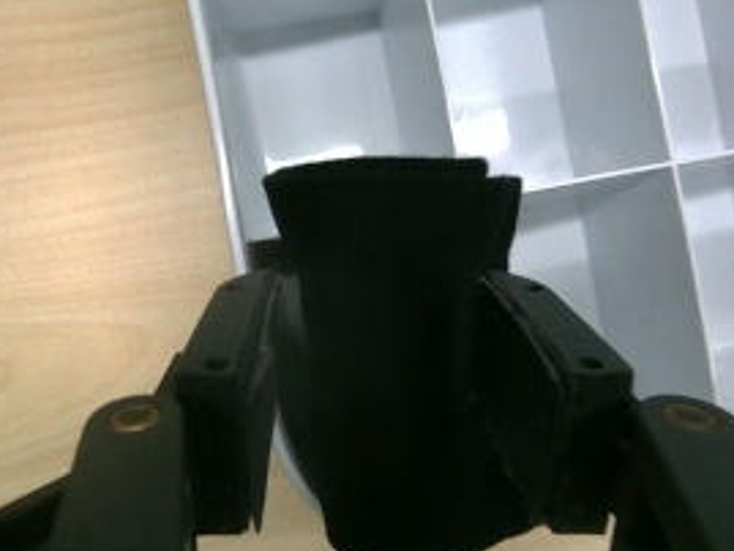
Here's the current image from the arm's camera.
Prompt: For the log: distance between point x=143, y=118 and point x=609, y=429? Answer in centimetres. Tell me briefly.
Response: From point x=143, y=118 to point x=609, y=429 it is 18.3 centimeters.

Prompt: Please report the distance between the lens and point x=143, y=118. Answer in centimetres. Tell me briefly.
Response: Point x=143, y=118 appears at a camera distance of 20.3 centimeters.

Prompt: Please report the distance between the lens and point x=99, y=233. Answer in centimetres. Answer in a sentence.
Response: From the viewpoint of this photo, point x=99, y=233 is 20.0 centimeters away.

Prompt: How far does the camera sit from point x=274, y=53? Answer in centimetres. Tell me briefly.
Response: The camera is separated from point x=274, y=53 by 20.8 centimeters.

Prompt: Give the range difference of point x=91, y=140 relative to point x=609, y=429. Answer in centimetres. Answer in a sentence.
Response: The distance from the camera to point x=91, y=140 minus the distance to point x=609, y=429 comes out to 12.5 centimeters.

